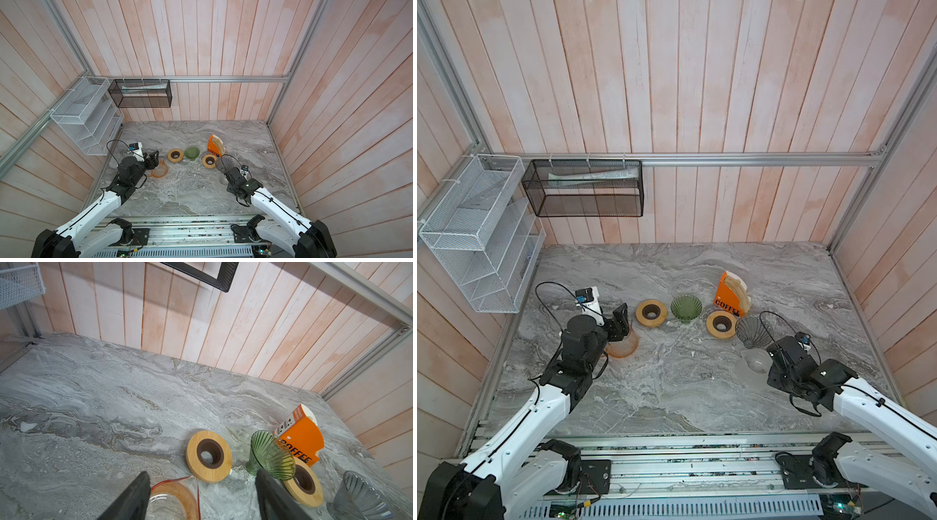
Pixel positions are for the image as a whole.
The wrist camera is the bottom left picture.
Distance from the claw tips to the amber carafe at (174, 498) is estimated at 20 cm.
